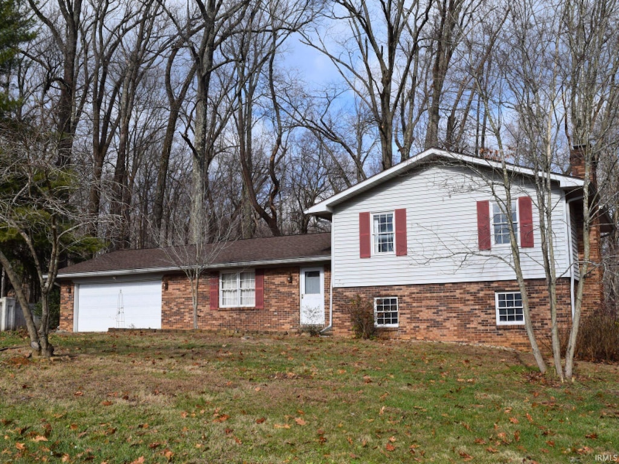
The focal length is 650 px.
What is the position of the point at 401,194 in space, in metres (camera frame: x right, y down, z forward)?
(2.68, -1.08, 18.80)

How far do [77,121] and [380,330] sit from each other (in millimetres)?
16760

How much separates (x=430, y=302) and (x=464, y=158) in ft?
13.9

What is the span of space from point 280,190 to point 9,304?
876 inches

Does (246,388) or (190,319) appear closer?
(246,388)

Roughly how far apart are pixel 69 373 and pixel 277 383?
11.2ft

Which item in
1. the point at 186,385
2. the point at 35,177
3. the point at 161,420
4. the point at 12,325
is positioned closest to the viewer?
the point at 161,420

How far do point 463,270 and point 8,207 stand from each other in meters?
11.8

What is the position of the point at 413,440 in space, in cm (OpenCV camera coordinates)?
(125, 249, 774)

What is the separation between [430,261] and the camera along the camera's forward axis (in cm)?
1820

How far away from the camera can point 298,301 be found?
20375 millimetres

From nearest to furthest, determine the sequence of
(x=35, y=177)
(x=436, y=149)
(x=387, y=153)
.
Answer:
1. (x=35, y=177)
2. (x=436, y=149)
3. (x=387, y=153)

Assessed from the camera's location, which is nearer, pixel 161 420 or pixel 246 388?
pixel 161 420

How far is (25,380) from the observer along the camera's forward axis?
9977mm

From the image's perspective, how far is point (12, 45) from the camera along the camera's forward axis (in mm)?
22203

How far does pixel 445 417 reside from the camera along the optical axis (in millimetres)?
8805

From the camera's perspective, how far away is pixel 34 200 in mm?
12047

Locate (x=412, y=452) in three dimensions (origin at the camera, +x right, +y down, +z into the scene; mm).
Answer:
(1167, 2494, 7324)

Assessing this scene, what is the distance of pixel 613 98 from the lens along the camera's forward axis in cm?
1239

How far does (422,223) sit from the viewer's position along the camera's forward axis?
18422mm

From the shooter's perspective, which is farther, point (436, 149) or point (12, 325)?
point (12, 325)

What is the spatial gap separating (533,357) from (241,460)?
1003 cm

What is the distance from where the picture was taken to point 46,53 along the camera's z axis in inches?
1183
